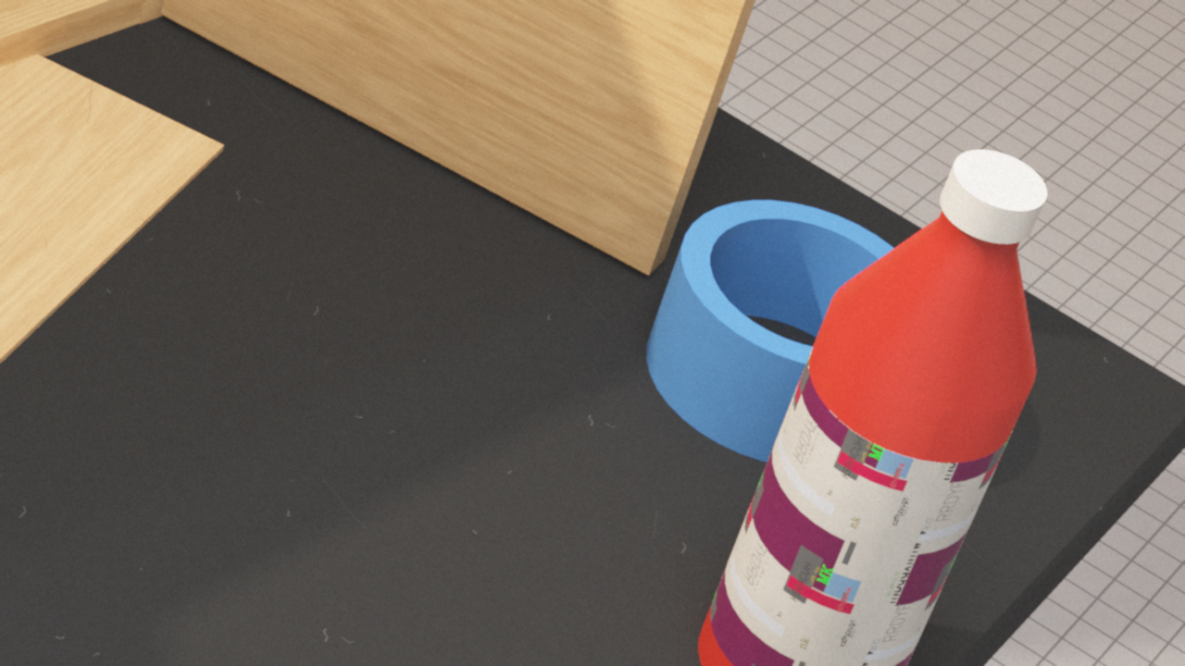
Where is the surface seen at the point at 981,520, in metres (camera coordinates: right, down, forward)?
(0.144, 0.069, 1.266)

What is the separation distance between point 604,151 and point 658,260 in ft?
0.17

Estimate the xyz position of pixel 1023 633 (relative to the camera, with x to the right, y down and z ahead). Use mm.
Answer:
(334, 233, 2661)

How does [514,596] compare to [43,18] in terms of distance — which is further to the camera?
[43,18]

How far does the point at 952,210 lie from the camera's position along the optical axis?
1.05 m

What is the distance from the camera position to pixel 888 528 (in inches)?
42.95

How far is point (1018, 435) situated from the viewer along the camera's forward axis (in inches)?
51.68

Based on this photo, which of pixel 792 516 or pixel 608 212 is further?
pixel 608 212

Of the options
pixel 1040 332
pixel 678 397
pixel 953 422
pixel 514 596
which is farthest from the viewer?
pixel 1040 332

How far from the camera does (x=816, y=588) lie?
3.645 ft

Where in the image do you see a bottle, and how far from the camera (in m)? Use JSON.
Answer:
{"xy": [888, 439], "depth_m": 1.071}

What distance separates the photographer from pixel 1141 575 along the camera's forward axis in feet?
9.04

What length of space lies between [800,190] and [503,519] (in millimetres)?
267

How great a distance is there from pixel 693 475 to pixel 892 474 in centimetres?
17.4

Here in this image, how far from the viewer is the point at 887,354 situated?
1.06 meters

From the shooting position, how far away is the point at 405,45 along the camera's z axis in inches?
52.19

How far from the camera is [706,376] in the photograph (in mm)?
1250

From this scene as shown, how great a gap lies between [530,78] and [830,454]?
27.7 cm
